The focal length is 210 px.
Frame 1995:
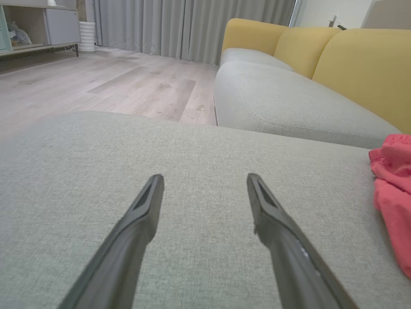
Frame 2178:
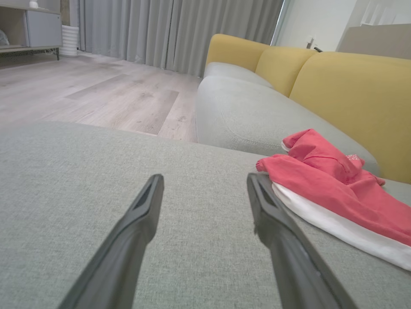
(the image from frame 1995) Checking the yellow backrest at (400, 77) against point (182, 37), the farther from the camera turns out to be point (182, 37).
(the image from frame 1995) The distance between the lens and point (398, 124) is 0.8 metres.
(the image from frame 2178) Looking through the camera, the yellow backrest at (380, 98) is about 0.8 metres away.
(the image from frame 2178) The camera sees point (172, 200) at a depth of 0.2 metres.
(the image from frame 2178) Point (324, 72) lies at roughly 1.2 metres from the camera.
